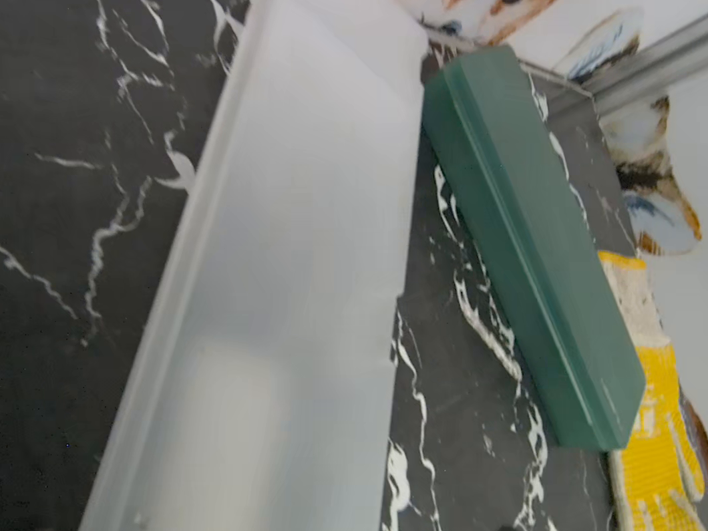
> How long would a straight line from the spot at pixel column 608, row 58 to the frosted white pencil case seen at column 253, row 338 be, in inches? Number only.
18.3
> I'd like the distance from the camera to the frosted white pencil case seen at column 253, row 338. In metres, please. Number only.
0.126
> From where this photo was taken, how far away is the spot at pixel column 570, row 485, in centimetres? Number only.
24.9
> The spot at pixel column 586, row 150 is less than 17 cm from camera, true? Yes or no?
no
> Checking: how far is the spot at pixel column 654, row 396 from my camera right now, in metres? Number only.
0.337
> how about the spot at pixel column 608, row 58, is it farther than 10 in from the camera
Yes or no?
yes
